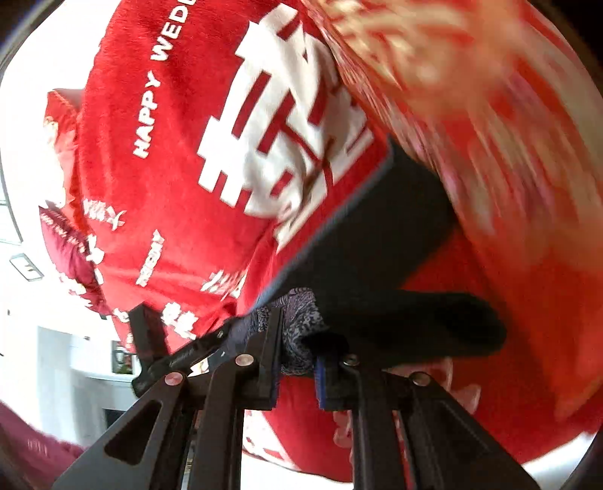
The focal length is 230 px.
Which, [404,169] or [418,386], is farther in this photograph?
[404,169]

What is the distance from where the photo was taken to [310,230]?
14.76 inches

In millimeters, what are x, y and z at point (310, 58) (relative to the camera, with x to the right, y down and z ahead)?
(16, -239, 202)

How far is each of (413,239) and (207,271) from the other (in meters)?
0.499

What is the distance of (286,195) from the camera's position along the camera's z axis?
0.395m

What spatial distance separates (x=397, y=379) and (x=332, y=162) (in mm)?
356

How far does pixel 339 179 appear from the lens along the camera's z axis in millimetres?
336

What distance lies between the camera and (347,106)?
0.272 metres

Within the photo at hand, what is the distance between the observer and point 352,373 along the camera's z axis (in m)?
0.075

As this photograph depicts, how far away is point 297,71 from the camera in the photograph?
223 millimetres

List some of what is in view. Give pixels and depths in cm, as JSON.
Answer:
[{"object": "black fabric pants", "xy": [376, 241], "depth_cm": 24.0}]

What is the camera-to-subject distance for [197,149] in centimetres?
33.1

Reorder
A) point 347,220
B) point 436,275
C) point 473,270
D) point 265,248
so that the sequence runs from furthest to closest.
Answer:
1. point 265,248
2. point 347,220
3. point 436,275
4. point 473,270

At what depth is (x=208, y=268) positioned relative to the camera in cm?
55.2

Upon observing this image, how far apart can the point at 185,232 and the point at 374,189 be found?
40.3 cm

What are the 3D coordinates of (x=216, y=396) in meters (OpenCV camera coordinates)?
(-0.026, 0.044, 0.061)

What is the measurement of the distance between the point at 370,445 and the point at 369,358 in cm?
3.8

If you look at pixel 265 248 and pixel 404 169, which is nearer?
pixel 404 169
